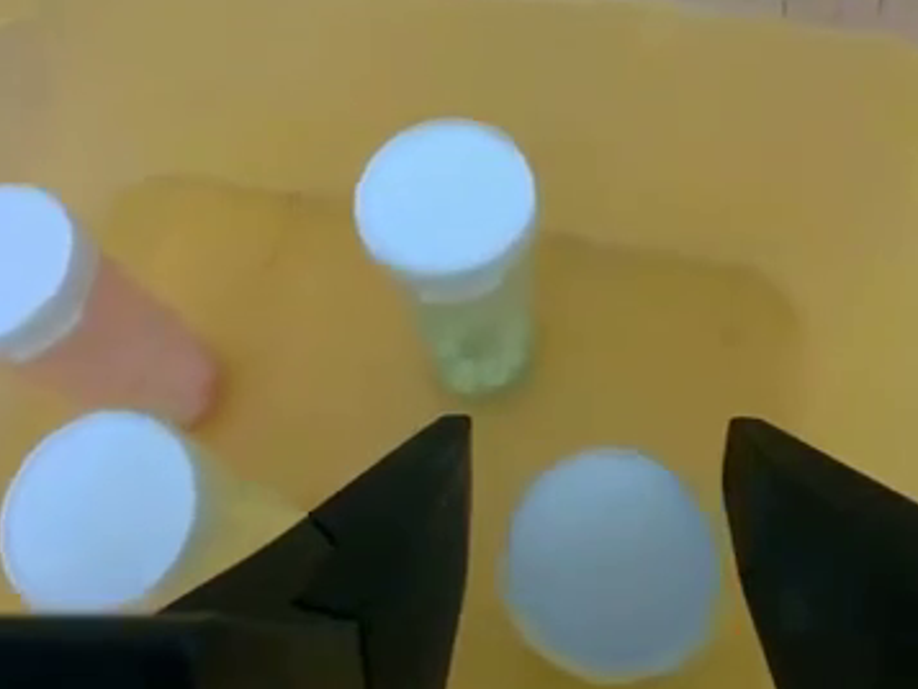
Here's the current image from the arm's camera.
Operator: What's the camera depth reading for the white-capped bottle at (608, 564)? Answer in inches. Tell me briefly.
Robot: It's roughly 3.7 in from the lens.
